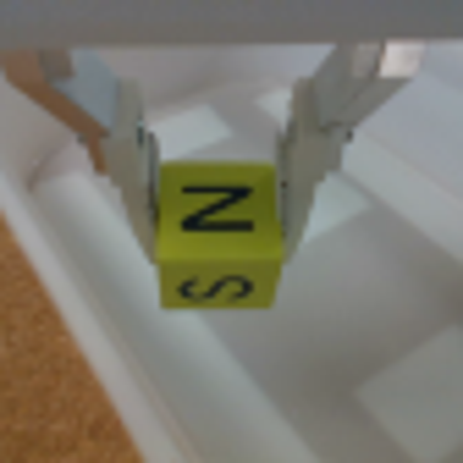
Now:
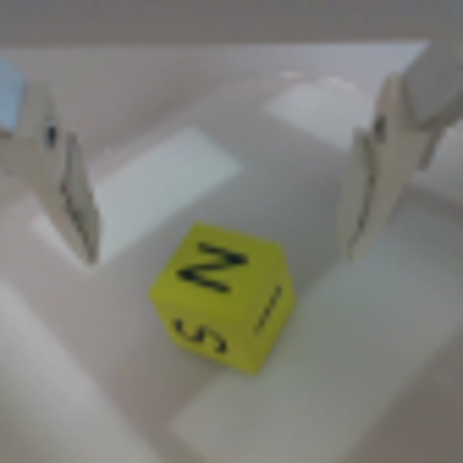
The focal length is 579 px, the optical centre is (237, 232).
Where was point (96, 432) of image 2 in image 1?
[129, 252]
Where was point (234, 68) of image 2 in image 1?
[239, 73]
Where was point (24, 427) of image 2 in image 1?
[92, 245]
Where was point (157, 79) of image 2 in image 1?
[189, 72]
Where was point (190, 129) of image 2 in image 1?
[204, 107]
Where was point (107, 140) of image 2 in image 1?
[151, 105]
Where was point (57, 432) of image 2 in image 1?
[109, 250]
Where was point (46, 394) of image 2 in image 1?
[105, 232]
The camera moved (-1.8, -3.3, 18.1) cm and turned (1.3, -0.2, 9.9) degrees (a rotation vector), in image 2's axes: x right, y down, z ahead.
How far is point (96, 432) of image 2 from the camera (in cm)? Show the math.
Match in image 1: (129, 252)
Lens distortion: small
Without the rotation = (129, 252) rotated by (-1.3, 0.2, -9.9) degrees = (137, 283)
Parallax in y = 283 − 432 = -149 px
Pixels from centre = 283 − 232 = 51 px
Depth = (focal length × move down − pixels from centre × move ahead) / parallax = (579 × (-3.3) − 51 × 18.1) / (-149) = (-1910.7 − 923.1) / (-149) = -2833.8 / (-149) = 19.0 cm
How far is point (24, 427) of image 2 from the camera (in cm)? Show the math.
Match in image 1: (92, 245)
Lens distortion: small
Without the rotation = (92, 245) rotated by (-1.3, 0.2, -9.9) degrees = (99, 283)
Parallax in y = 283 − 427 = -144 px
Pixels from centre = 283 − 232 = 51 px
Depth = (focal length × move down − pixels from centre × move ahead) / parallax = (579 × (-3.3) − 51 × 18.1) / (-144) = (-1910.7 − 923.1) / (-144) = -2833.8 / (-144) = 19.7 cm
